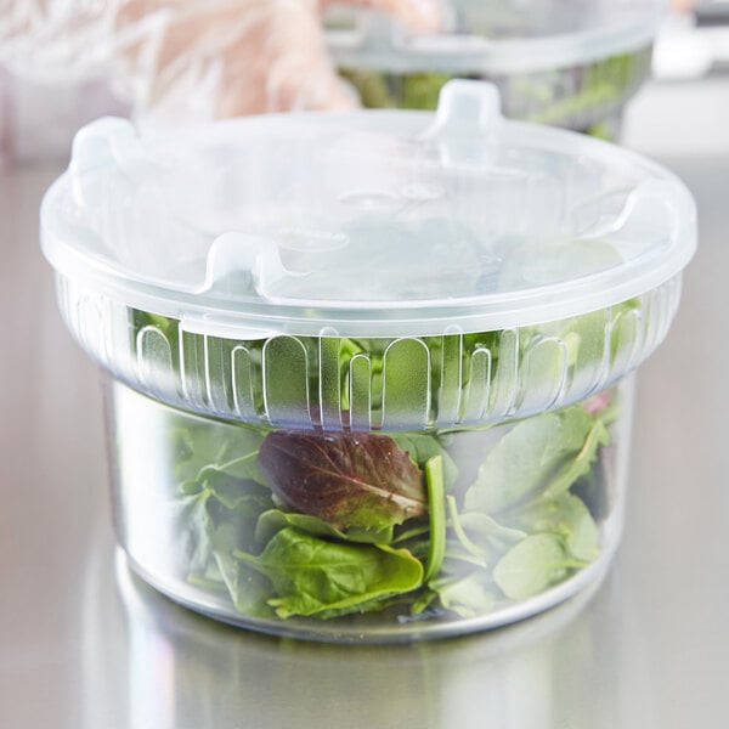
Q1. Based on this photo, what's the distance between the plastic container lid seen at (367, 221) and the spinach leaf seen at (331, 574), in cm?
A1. 10.9 centimeters

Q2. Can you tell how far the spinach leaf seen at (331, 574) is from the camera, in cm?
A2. 55.4 centimeters

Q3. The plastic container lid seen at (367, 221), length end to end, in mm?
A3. 187 millimeters

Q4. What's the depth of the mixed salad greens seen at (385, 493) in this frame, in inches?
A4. 21.5 inches

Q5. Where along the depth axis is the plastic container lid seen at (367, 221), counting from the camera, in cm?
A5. 60.5 centimeters

